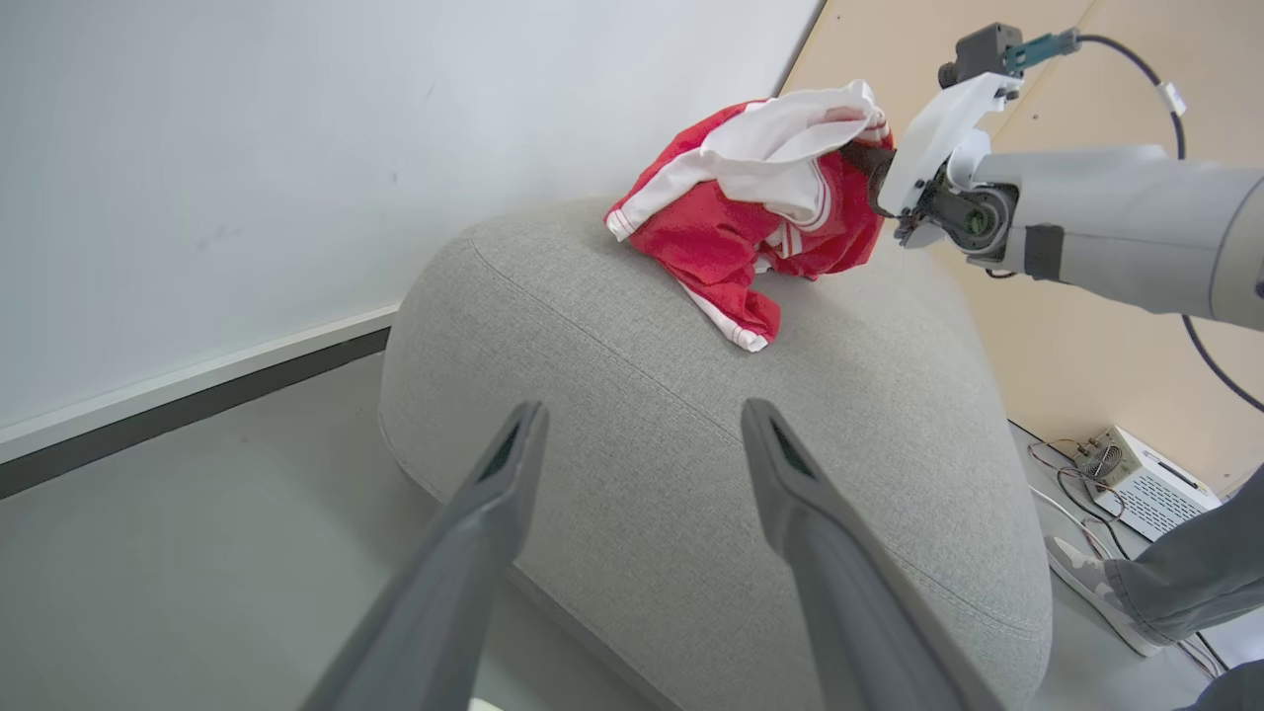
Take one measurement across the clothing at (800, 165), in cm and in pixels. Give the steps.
True size ≈ 18.7 cm
Edges: (685, 292), (870, 90)
Size in pixels = √((870 - 685)² + (292 - 90)²) = 274 px
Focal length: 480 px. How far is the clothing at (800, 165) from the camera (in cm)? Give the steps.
Depth = focal length × true size / size in pixels = 480 × 18.7 / 274 = 32.8 cm
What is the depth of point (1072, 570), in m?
0.934
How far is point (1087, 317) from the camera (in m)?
1.235
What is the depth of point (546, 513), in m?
0.364
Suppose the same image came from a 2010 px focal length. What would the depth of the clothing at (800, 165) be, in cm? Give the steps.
Depth = focal length × true size / size in pixels = 2010 × 18.7 / 274 = 137.2 cm
